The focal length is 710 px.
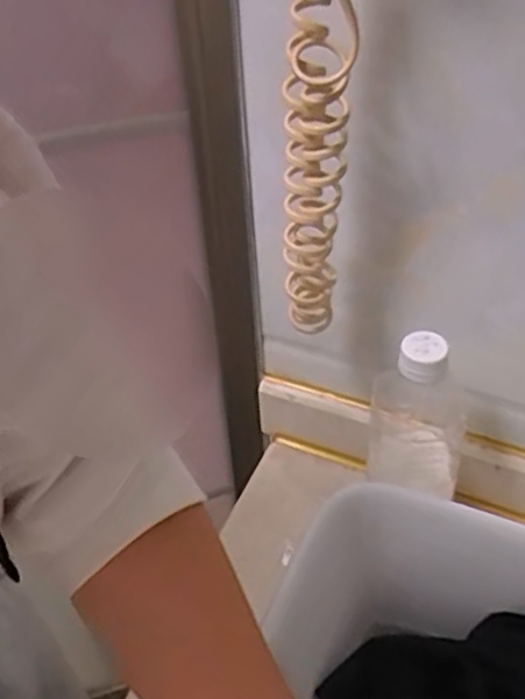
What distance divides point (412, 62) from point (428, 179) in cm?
8.1

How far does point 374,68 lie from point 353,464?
356 mm

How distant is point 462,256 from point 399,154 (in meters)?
0.087

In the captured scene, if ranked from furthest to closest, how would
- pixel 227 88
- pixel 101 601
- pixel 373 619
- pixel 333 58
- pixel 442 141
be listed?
1. pixel 227 88
2. pixel 373 619
3. pixel 442 141
4. pixel 333 58
5. pixel 101 601

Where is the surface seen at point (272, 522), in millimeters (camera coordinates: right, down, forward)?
(9, 150, 634)

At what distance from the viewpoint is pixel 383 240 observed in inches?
19.41

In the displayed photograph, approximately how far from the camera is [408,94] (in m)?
0.406

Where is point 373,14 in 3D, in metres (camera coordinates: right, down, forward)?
(0.063, -0.190, 0.389)

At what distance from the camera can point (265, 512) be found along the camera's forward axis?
2.097 feet

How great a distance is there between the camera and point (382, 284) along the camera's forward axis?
0.514m

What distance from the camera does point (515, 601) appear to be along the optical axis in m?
0.445

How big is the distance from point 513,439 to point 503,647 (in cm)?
19.0

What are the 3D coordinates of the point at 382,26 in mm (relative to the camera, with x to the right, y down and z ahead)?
(68, -182, 386)

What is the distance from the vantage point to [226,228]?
63.4 centimetres

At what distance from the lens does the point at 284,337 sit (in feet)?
1.999

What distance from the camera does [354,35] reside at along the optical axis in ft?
1.123

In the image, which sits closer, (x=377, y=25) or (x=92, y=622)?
(x=92, y=622)

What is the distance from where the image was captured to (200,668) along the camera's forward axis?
310mm

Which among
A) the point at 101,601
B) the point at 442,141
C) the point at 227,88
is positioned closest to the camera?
the point at 101,601

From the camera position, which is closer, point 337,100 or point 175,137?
point 337,100

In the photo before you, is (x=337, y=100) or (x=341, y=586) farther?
(x=341, y=586)

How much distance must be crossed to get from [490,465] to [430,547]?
0.482ft

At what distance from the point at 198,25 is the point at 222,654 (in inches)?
16.92
